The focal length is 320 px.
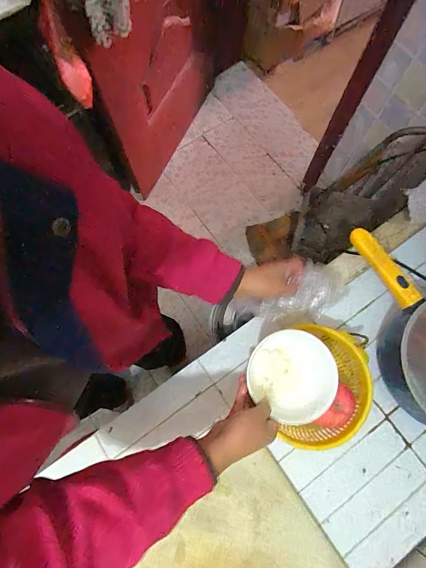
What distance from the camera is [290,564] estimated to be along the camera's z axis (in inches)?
20.75

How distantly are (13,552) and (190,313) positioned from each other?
1.102 meters

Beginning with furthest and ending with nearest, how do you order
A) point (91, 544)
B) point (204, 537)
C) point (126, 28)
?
1. point (126, 28)
2. point (204, 537)
3. point (91, 544)

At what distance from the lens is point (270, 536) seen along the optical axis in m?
0.537

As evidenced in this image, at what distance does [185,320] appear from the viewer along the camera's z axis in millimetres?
1388

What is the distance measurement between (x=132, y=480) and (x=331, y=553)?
0.420 metres

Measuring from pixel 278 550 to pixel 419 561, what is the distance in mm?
235

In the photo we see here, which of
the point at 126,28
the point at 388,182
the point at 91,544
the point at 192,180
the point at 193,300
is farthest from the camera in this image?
the point at 192,180

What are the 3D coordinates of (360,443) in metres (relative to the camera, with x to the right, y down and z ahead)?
(0.279, 0.301, 0.597)

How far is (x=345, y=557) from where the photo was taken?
53.8 cm

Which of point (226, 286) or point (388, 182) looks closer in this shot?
point (226, 286)

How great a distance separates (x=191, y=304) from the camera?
136.4 centimetres

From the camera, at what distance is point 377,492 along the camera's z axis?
1.889 feet

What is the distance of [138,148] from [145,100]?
0.256 m

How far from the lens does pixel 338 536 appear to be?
1.796 ft

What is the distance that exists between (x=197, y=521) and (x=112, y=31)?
3.599 ft

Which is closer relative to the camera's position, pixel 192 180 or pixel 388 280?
pixel 388 280

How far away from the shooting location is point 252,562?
52.4 cm

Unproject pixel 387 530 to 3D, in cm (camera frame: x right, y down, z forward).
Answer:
(30.7, 43.5, 55.6)

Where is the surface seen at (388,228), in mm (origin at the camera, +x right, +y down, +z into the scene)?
(411, -131, 741)

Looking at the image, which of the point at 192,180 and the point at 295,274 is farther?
the point at 192,180

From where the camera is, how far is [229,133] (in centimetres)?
169.0

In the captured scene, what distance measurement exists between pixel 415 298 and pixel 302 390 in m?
0.256
